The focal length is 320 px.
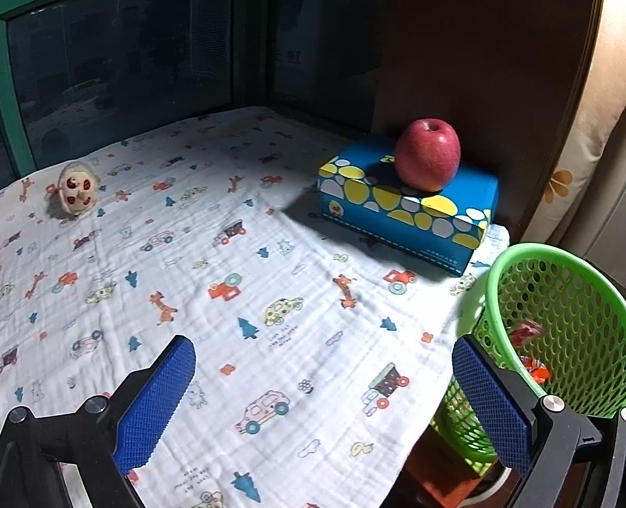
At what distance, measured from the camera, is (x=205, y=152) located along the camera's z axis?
620 mm

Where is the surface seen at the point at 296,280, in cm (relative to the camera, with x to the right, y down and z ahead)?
(-2.0, 3.1, 37.8)

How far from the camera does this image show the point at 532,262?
365 mm

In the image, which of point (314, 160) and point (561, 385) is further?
point (314, 160)

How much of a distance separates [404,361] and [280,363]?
122mm

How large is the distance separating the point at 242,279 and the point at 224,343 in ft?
0.295

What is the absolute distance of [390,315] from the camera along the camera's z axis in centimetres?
33.6

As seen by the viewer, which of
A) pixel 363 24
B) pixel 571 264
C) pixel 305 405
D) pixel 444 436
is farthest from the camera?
pixel 363 24

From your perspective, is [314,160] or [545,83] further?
[314,160]

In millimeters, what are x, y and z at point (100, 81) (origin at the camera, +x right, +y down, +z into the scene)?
(-459, -367, 498)

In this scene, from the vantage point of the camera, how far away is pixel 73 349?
0.916 feet

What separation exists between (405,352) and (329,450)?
125mm

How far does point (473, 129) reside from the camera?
40.4 cm

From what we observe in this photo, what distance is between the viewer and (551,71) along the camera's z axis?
27.8 centimetres

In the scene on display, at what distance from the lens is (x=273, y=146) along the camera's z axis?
0.645 meters

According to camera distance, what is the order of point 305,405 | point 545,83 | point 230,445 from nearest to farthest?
point 230,445 < point 305,405 < point 545,83

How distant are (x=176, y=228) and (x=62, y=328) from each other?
0.222 metres

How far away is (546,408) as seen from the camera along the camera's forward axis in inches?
2.38

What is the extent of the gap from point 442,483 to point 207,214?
0.592m

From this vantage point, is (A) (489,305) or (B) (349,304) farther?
(B) (349,304)

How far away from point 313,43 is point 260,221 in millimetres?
523

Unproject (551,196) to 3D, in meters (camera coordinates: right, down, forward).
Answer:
(0.574, -0.137, 0.603)

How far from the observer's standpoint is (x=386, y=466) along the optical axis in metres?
0.217
